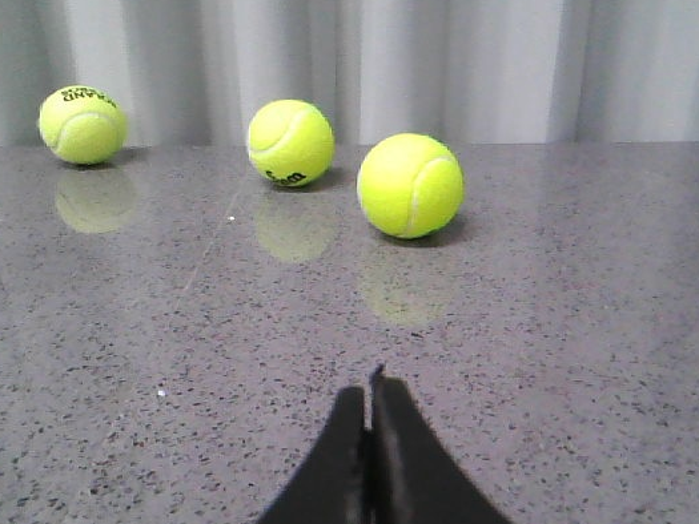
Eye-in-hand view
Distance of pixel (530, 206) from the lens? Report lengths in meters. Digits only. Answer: 0.484
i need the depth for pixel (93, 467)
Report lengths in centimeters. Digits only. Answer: 23.8
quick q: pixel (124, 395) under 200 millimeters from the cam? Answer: no
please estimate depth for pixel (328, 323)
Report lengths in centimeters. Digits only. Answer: 32.8
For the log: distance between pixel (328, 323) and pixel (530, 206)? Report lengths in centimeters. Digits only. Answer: 22.4
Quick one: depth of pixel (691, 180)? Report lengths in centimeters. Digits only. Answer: 54.4
